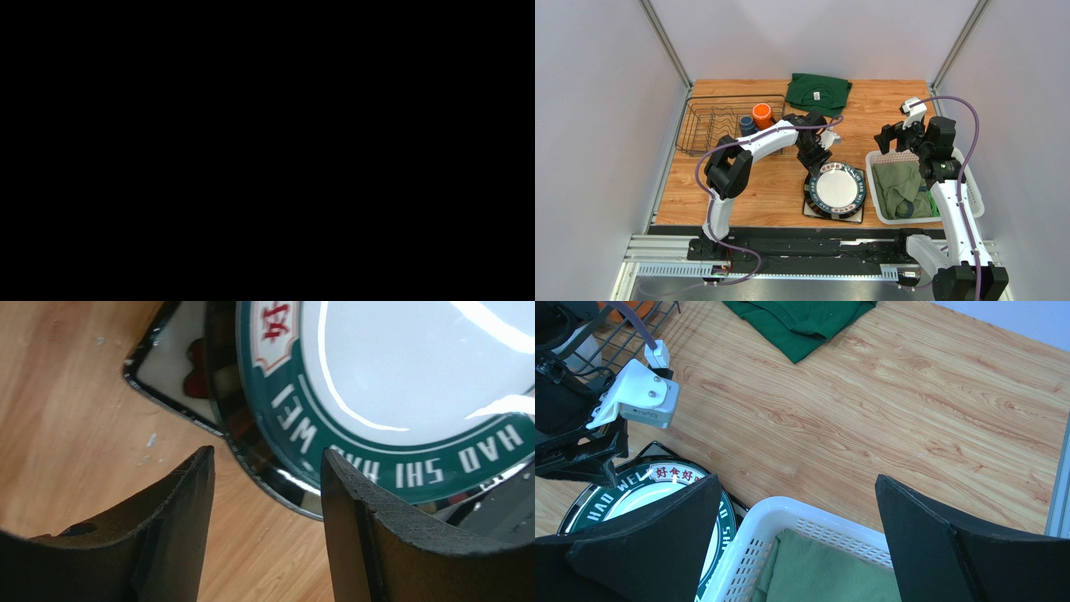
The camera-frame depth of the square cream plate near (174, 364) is 151 millimetres.
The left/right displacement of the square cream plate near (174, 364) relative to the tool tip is 37 millimetres to the left.
